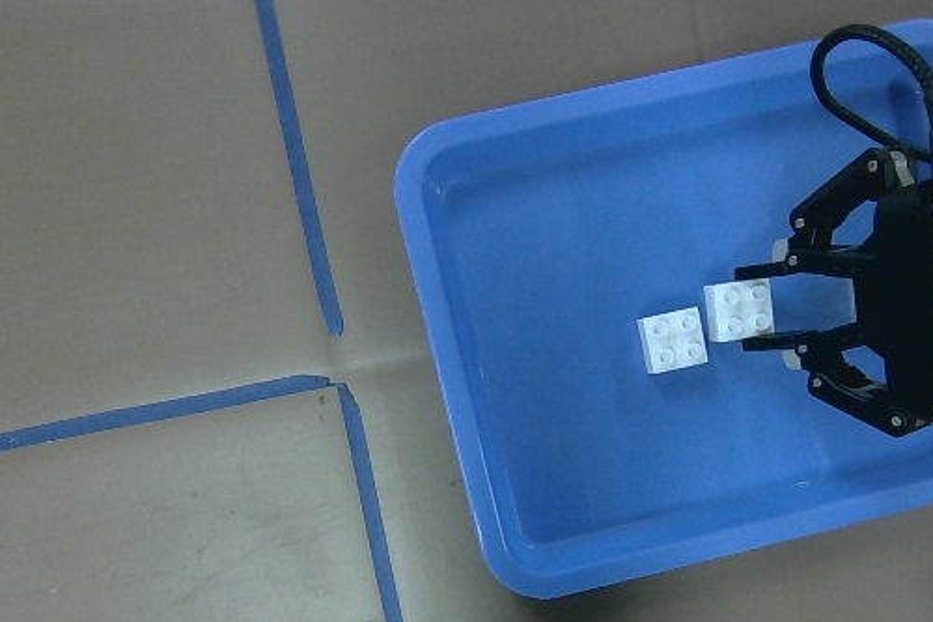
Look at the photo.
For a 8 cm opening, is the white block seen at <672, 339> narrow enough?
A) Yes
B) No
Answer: A)
